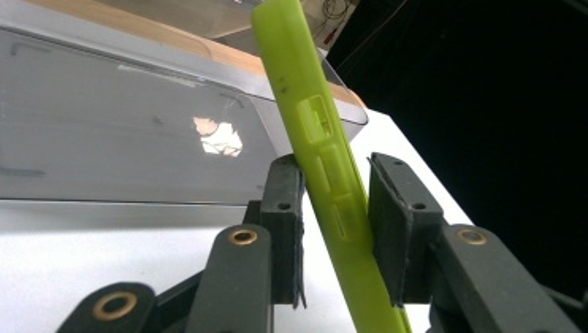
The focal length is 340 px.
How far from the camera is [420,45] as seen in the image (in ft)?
4.641

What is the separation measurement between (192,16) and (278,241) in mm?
293

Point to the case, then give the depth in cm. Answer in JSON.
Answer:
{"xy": [325, 170], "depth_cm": 9.6}

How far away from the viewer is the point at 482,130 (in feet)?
3.903

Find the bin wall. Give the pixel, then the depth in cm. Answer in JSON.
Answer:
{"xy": [110, 124], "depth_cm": 18.7}

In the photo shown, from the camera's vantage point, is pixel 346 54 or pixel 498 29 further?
pixel 346 54

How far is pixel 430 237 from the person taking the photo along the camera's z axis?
0.074 metres

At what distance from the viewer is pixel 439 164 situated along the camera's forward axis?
51.74 inches

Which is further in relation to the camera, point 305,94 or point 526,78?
point 526,78

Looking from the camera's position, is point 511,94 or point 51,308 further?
point 511,94

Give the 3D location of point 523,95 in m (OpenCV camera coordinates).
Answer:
(0.748, -0.230, 1.090)

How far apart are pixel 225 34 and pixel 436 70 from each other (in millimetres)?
1227

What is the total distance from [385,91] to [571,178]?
2.587 ft

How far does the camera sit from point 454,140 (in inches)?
50.14

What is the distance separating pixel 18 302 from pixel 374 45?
4.705ft

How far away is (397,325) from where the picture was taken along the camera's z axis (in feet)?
0.320

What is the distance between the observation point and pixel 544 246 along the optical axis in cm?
102.5

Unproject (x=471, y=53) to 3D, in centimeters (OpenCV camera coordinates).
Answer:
(65.2, -41.7, 123.6)

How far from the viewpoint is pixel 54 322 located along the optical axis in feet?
0.504
